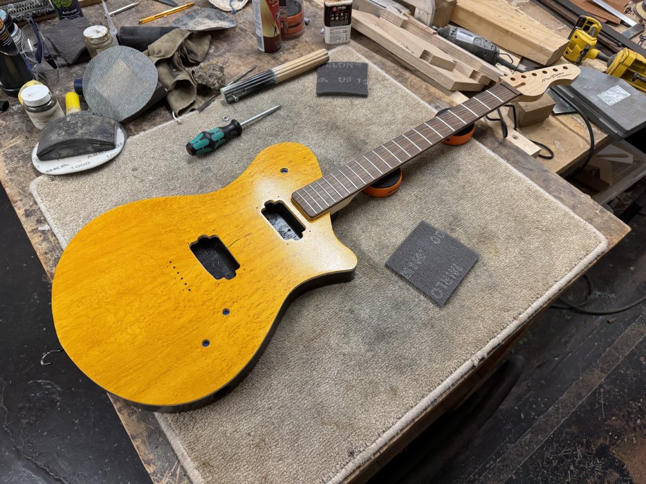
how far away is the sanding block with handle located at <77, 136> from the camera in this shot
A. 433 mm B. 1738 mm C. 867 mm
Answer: C
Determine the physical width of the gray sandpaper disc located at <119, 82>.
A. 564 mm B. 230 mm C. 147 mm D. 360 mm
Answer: C
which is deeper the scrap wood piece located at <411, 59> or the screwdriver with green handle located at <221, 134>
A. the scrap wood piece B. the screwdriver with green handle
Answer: A
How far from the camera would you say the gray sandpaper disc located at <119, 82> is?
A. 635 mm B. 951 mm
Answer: B
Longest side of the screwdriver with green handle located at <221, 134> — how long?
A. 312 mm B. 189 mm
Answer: B
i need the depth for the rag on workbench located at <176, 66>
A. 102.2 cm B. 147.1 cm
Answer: A
